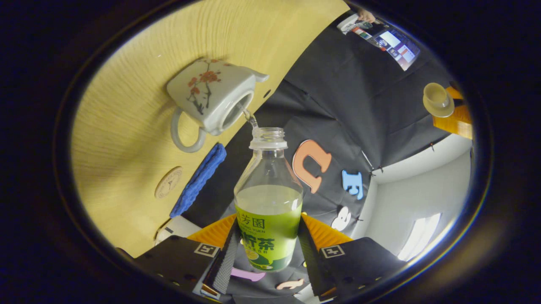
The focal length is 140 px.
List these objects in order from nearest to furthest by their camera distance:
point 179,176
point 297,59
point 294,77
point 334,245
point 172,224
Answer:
1. point 334,245
2. point 179,176
3. point 172,224
4. point 297,59
5. point 294,77

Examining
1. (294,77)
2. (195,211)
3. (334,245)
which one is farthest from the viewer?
(294,77)

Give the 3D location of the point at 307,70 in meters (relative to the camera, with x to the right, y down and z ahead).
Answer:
(0.217, -0.574, 0.641)

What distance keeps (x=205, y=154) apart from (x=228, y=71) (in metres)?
0.354

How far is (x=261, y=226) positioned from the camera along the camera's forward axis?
9.1cm

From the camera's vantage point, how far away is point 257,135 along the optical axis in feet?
0.351

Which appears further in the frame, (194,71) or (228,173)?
(228,173)

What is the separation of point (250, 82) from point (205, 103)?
4.5 centimetres

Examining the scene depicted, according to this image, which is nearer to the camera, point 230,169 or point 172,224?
point 172,224

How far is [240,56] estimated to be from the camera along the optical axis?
8.41 inches

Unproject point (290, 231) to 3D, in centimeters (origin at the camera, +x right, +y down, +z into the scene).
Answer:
(1.6, 7.5, 9.9)

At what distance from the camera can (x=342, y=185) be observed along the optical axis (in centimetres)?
92.2

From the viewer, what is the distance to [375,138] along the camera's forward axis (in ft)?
2.824

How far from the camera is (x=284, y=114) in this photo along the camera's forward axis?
2.605ft

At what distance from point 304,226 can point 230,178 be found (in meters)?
0.533

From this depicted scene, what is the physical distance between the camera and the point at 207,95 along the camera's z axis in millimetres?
87

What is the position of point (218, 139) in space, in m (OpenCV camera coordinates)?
(-0.185, -0.060, 0.443)

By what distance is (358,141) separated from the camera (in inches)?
40.18

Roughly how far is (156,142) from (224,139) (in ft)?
1.245

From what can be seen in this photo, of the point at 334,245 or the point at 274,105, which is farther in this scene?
the point at 274,105

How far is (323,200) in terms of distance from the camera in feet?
2.656

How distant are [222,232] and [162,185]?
0.703 ft

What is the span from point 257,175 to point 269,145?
29mm
